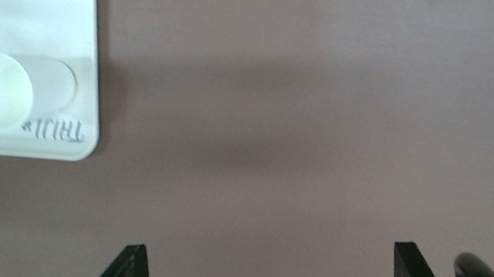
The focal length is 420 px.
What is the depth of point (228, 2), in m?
0.45
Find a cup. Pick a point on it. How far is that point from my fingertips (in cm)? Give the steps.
Where the fingertips would meet: at (270, 249), depth ~ 16.4 cm
Cup: at (7, 89), depth ~ 43.1 cm
Ahead = object depth - fingertip depth = 43.1 - 16.4 = 26.7 cm
Right of the fingertips ~ -29.2 cm
Down from the fingertips ~ -6.8 cm
Total distance = sqrt(ahead**2 + right**2 + down**2) = sqrt(26.7**2 + (-29.2)**2 + (-6.8)**2) = 40.1 cm
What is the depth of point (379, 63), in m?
0.43
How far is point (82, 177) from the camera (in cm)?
49.4
